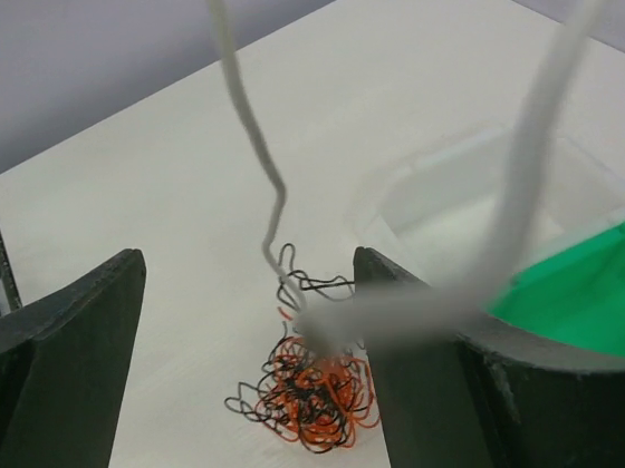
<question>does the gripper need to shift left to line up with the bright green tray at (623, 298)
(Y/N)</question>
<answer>N</answer>
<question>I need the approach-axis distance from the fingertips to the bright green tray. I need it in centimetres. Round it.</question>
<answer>10</answer>
